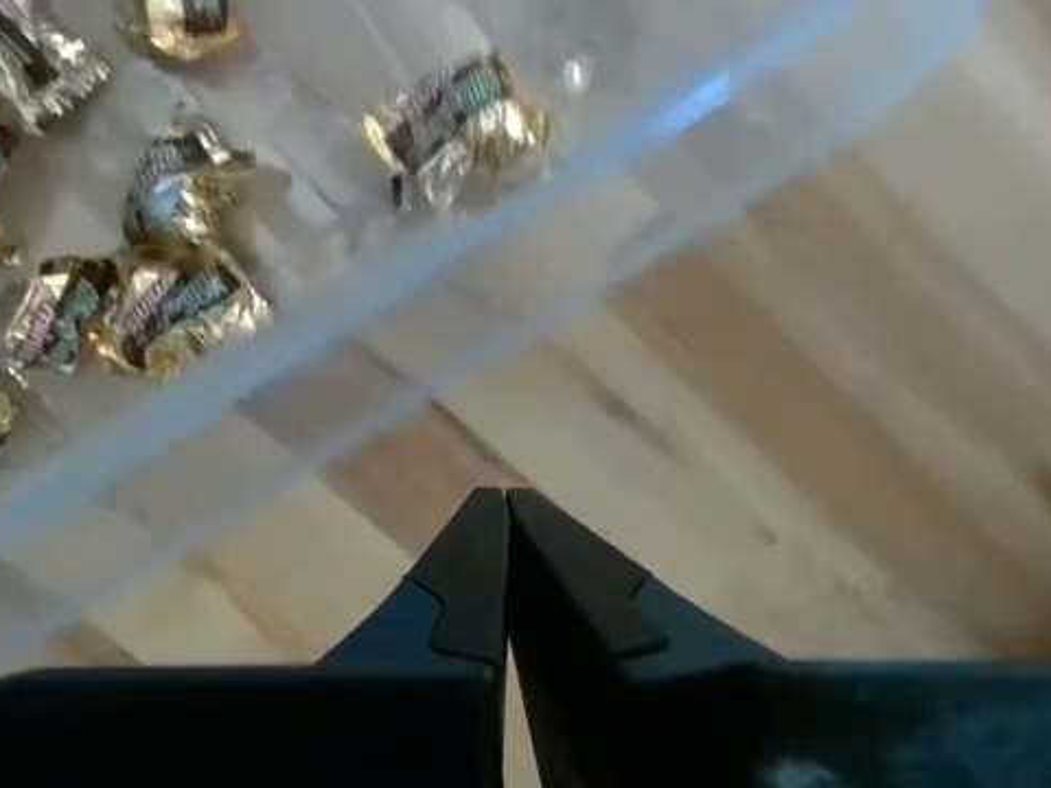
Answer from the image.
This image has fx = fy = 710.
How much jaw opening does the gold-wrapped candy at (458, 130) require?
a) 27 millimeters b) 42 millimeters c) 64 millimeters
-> b
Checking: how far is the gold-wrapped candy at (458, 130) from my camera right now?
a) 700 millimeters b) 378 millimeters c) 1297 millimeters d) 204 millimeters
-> d
